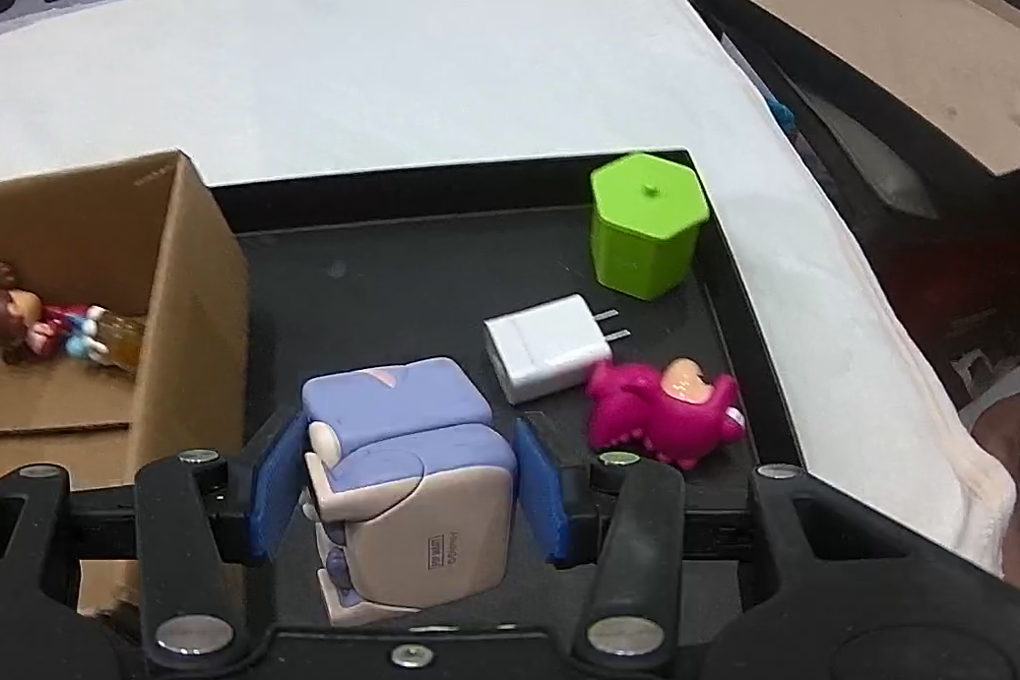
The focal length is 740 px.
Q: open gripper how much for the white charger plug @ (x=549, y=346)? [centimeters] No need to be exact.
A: The real-world width of the white charger plug @ (x=549, y=346) is close to 5 centimeters.
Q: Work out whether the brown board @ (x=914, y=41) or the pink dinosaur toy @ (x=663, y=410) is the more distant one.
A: Comparing how far the brown board @ (x=914, y=41) and the pink dinosaur toy @ (x=663, y=410) are from the camera, the farther is the brown board.
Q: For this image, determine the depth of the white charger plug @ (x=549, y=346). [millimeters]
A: Relative to the camera, the white charger plug @ (x=549, y=346) sits at a depth of 297 millimeters.
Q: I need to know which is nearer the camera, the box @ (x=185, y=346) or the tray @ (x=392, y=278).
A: Of the box @ (x=185, y=346) and the tray @ (x=392, y=278), nearest the camera position is the box.
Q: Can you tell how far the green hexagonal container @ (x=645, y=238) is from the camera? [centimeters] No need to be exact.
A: The distance from the camera to the green hexagonal container @ (x=645, y=238) is 30 centimeters.
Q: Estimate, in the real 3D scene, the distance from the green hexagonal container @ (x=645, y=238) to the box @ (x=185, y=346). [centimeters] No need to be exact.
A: The estimated distance from the box @ (x=185, y=346) to the green hexagonal container @ (x=645, y=238) is 19 centimeters.
